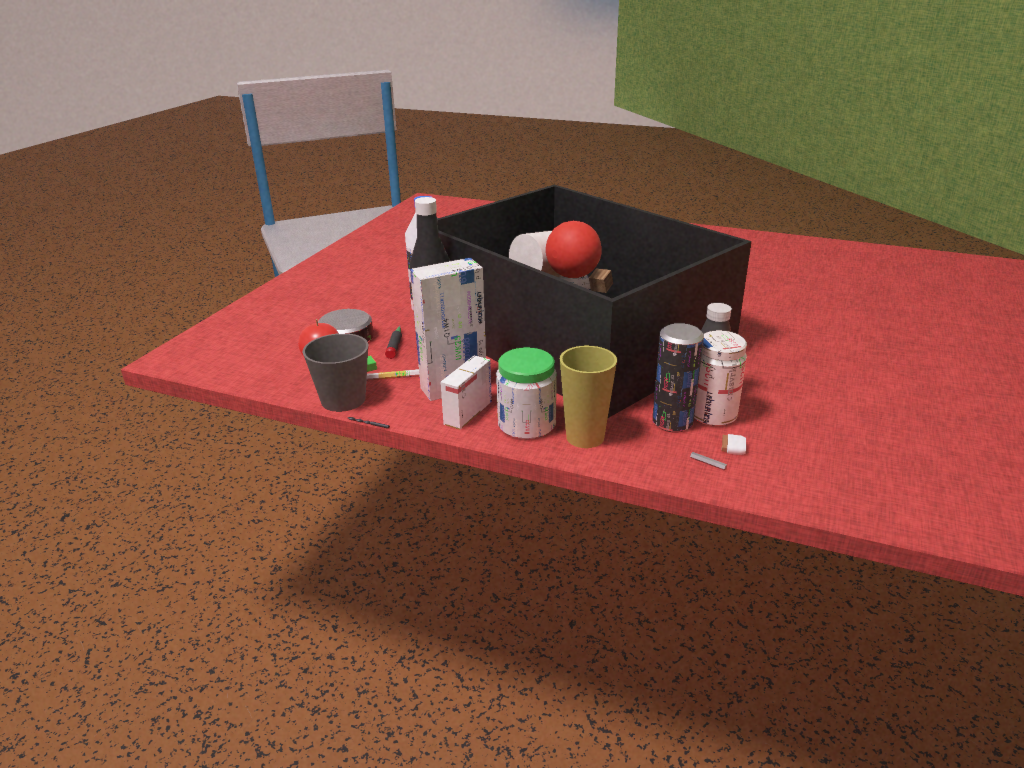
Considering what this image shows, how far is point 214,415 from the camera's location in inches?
88.38

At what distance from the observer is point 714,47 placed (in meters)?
4.713

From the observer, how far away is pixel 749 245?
3.687ft

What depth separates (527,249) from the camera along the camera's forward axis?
1193 millimetres

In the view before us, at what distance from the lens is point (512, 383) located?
96.2cm

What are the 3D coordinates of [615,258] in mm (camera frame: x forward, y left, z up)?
(1324, -175, 212)

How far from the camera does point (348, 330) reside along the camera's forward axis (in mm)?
1202

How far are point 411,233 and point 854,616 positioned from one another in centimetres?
114.3

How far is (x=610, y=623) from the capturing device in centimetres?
155.8

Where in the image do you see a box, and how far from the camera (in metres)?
[466,392], 1.011 metres

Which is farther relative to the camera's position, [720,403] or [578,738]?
[578,738]

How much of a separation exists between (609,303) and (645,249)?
34.8 centimetres

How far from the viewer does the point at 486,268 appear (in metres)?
1.116

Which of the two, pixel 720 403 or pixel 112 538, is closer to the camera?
pixel 720 403

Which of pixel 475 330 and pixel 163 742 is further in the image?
pixel 163 742

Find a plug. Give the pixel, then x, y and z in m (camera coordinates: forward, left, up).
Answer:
(734, 444), at (0.964, -0.274, -0.074)

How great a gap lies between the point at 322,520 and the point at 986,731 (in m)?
1.381

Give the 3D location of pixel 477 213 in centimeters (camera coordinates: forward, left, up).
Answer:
(127.4, 5.6, 27.8)

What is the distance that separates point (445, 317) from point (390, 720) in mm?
771
